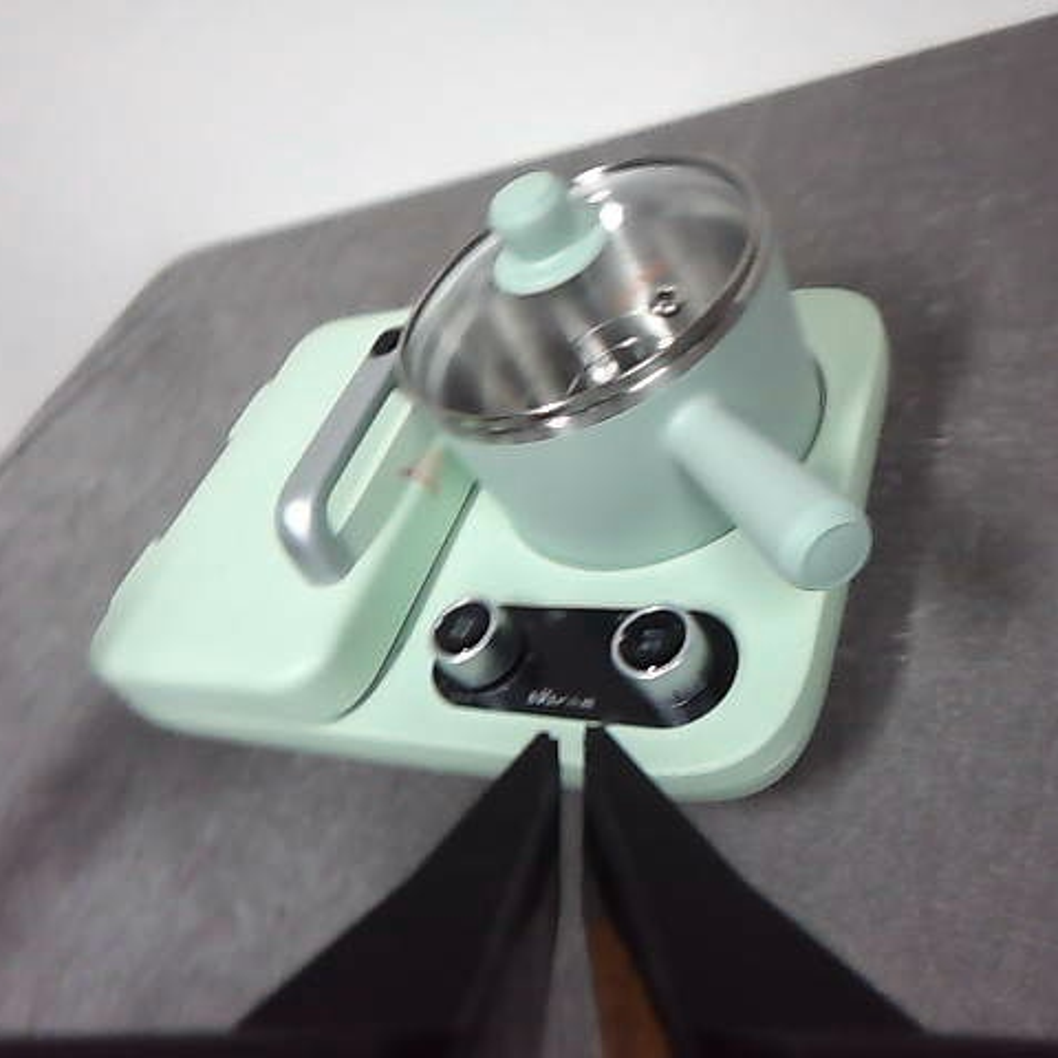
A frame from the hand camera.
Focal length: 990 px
comparing the green knob and the lid, the one that's actually smaller is the green knob.
The translation of the green knob at [552, 232] that puts it where the lid at [600, 285] is, in camera coordinates, is 2 centimetres right, 2 centimetres down and 1 centimetre forward.
